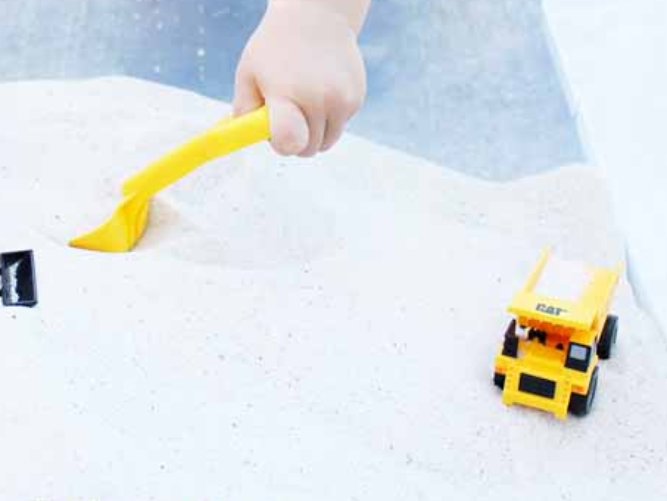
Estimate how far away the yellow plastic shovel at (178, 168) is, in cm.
79.7
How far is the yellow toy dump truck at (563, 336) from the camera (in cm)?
71.4
